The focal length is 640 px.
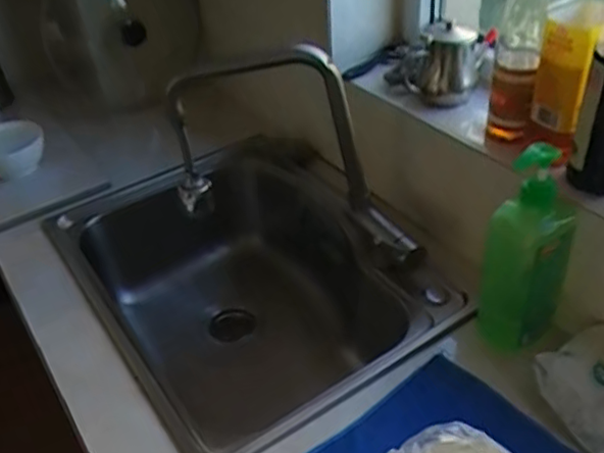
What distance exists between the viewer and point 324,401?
0.752 meters

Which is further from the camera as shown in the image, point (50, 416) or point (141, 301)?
point (50, 416)

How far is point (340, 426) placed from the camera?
2.411ft

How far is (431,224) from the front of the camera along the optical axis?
1000 mm

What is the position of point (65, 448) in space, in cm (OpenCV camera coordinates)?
(-50.7, 47.6, 137.1)

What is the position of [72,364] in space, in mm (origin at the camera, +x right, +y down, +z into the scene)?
(-298, 180, 831)

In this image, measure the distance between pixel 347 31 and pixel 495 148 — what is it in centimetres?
32.0

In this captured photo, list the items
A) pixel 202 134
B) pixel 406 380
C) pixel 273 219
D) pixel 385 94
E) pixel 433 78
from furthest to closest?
1. pixel 273 219
2. pixel 202 134
3. pixel 385 94
4. pixel 433 78
5. pixel 406 380

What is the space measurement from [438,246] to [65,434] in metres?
0.899

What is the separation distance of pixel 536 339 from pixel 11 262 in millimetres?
799

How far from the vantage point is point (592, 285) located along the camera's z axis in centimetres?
73.9

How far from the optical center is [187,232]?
4.558ft

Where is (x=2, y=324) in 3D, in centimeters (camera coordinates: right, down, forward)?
(-54.8, 18.0, 116.9)

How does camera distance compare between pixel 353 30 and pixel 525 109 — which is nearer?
pixel 525 109

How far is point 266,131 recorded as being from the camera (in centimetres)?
123.0

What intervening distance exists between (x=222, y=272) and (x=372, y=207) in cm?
39.9

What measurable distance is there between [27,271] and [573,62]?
861 mm

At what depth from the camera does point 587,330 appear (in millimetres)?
757

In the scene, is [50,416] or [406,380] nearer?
[406,380]

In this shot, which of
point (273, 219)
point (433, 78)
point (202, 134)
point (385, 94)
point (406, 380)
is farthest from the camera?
point (273, 219)

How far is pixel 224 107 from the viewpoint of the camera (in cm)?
110.3

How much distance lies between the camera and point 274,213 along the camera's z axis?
1236 millimetres

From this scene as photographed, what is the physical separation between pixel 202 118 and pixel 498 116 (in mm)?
497
